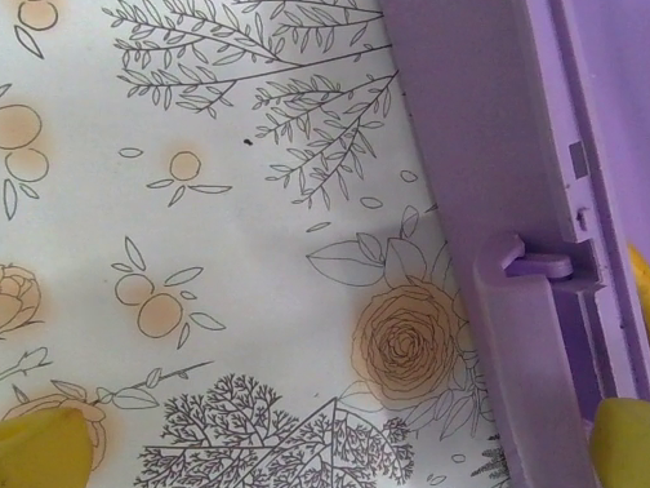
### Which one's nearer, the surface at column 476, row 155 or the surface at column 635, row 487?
the surface at column 635, row 487

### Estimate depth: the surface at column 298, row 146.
about 15.1 cm

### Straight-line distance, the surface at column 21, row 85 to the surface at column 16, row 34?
about 1.3 cm

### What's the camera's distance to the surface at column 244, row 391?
about 14.9 cm

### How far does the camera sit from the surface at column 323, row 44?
about 15.2 cm

